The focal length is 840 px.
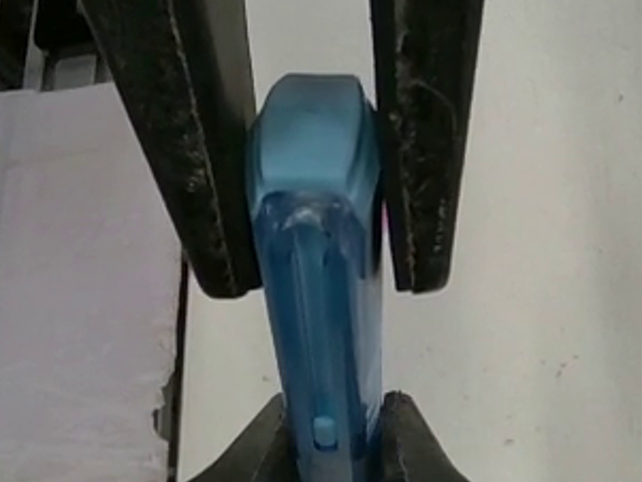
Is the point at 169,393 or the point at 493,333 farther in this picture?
the point at 169,393

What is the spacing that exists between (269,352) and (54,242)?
12.4cm

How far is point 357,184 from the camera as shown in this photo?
0.087 m

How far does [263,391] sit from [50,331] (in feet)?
0.353

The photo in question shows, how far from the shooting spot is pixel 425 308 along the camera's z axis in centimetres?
33.6

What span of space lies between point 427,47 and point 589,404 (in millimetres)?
260

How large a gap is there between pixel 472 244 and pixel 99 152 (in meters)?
0.187

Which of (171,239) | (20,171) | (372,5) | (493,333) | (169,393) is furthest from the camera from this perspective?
(20,171)

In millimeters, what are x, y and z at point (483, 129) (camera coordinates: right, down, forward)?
(70, -48, 361)

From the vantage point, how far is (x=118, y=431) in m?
0.351

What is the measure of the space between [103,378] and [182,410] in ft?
0.133

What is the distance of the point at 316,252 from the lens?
0.291 feet

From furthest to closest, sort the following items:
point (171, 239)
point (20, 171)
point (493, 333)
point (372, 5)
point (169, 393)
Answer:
point (20, 171) > point (171, 239) > point (169, 393) > point (493, 333) > point (372, 5)

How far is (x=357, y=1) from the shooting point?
1.332ft

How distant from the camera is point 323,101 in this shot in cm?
9.0

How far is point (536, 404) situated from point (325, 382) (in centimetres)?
22.5

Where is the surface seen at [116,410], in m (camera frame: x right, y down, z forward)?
(-0.086, 0.072, 0.355)

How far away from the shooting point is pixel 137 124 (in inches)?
3.17

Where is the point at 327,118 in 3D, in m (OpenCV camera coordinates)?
(0.001, -0.013, 0.089)

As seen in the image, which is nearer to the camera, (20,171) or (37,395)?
(37,395)

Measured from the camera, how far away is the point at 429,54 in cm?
7.3

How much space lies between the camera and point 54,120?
42.8cm

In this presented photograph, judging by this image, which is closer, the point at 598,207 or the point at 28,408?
the point at 598,207
